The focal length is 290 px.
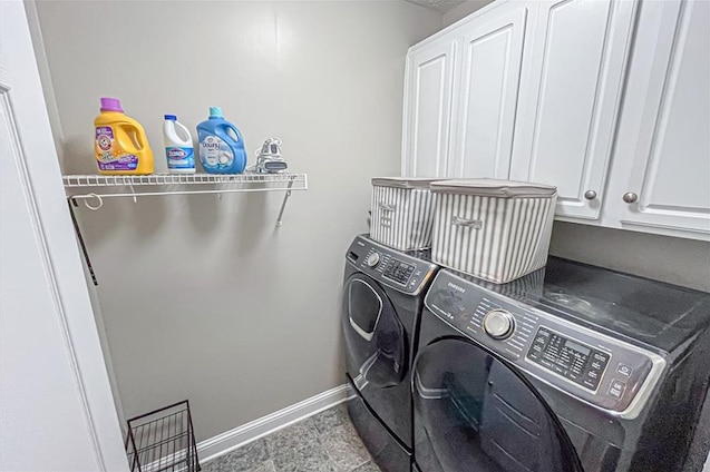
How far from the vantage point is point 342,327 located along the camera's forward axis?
5.68 feet

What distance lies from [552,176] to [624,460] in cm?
86

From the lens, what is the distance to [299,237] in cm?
157

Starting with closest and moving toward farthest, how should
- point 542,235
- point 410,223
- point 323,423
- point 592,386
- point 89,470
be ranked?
1. point 592,386
2. point 89,470
3. point 542,235
4. point 410,223
5. point 323,423

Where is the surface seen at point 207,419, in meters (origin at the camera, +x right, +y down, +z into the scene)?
(-0.76, 0.95, 1.51)

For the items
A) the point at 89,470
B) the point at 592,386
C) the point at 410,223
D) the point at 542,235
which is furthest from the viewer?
the point at 410,223

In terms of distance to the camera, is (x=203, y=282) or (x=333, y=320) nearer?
(x=203, y=282)

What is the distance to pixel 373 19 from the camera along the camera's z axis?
5.05 feet

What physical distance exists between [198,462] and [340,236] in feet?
4.46

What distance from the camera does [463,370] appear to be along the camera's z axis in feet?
2.94

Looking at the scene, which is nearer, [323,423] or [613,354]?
[613,354]

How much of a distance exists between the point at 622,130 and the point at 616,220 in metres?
0.28

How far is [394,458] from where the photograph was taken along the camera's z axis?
1.32 meters

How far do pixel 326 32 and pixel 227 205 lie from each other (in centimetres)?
97

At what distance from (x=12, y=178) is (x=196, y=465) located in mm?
1475

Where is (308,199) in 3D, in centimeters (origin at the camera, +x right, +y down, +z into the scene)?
(-25, -19, 155)

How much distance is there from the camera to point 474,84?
1.30m

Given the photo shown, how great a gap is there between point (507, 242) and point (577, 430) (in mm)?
497

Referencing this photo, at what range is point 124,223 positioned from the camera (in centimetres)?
118

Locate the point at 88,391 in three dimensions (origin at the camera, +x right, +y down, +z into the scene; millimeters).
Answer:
(-713, 416, 784)

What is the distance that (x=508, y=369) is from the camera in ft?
2.50

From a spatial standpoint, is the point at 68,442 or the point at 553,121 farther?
the point at 553,121

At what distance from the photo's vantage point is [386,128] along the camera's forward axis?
5.58ft
